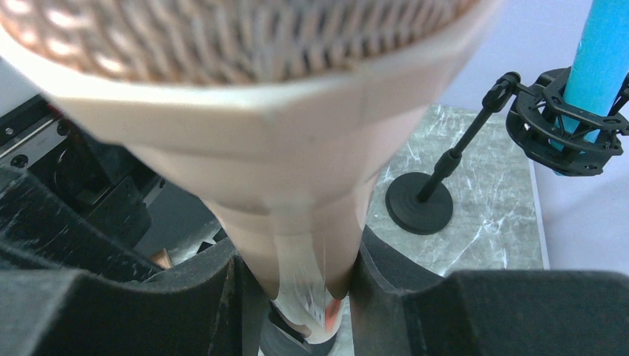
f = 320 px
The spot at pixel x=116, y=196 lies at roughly seventeen centimetres from the camera.
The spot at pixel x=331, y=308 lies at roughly eleven centimetres from the camera.
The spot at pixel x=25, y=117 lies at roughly twelve centimetres from the camera.
